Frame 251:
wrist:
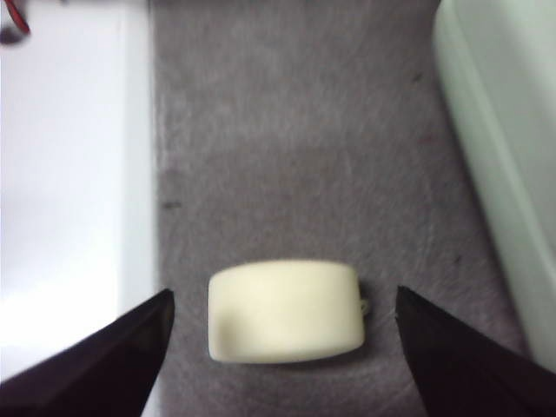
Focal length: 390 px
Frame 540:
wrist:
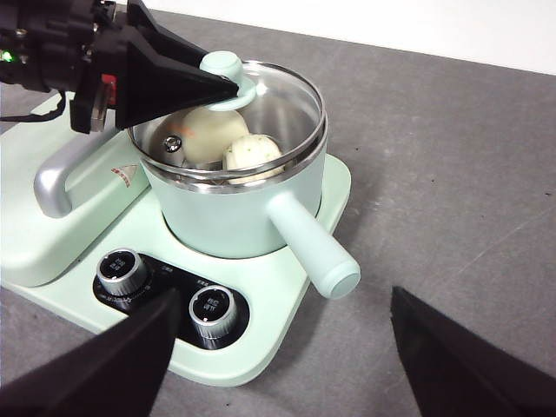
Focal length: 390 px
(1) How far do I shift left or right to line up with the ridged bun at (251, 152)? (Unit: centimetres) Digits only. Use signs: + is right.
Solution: -2.8
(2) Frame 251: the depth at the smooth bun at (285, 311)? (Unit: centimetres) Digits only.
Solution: 14.2
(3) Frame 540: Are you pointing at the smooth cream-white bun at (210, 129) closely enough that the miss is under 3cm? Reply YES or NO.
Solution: NO
